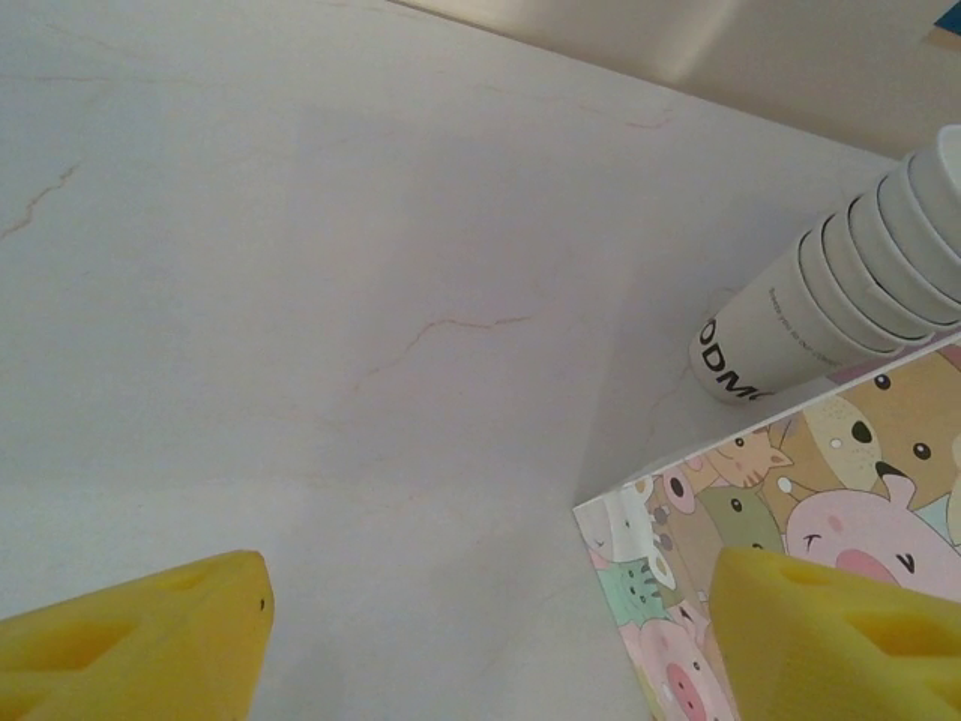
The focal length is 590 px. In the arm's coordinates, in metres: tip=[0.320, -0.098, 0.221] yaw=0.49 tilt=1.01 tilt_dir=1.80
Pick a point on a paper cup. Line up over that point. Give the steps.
Paper cup: pixel (769, 341)
Spot straight below the gripper: (314, 650)
Gap right in the picture ~ 0.237 m
Gap up in the picture ~ 0.167 m
Picture right, in the arm's axes = (cos(yaw), sin(yaw)) = (cos(0.49), sin(0.49)) = (0.882, 0.471)
Picture up, in the arm's axes = (-sin(yaw), cos(yaw)) = (-0.471, 0.882)
Move = gap right * picture right + gap up * picture up = 0.237 * (0.882, 0.471) + 0.167 * (-0.471, 0.882) = (0.130, 0.259) m
New position = tip + move = (0.320, -0.098) + (0.130, 0.259) = (0.450, 0.161) m
Length of the move = sqrt(0.130**2 + 0.259**2) = 0.290 m
Lined up already (within 0.02 m)? 0.290 >= 0.02, so no
